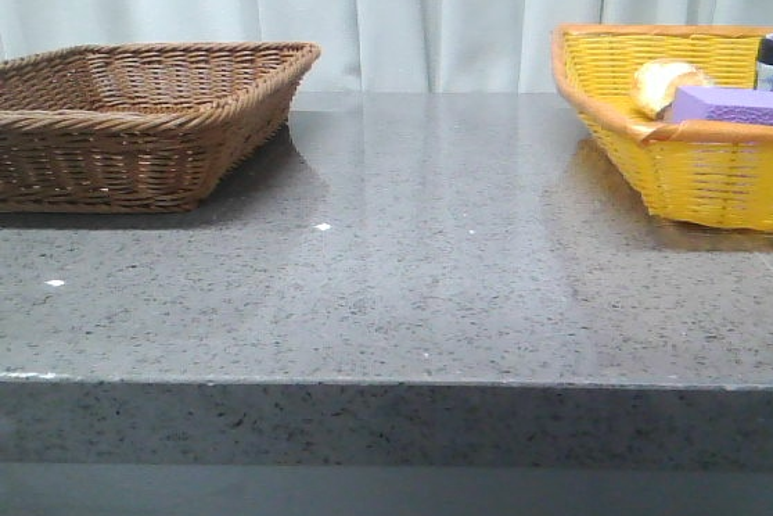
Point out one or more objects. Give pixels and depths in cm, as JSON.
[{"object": "white curtain", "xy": [377, 22], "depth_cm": 79.8}, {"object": "brown wicker basket", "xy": [241, 93], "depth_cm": 66.9}]
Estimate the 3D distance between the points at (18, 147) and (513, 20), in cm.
60.3
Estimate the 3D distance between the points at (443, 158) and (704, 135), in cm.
59.5
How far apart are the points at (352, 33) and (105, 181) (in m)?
0.498
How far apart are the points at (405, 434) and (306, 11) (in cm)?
67.5
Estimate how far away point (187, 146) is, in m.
0.374
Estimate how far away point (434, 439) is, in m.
0.260
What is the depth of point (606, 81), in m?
0.668
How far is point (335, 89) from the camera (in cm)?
83.6
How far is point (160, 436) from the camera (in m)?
0.262
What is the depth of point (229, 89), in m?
0.668
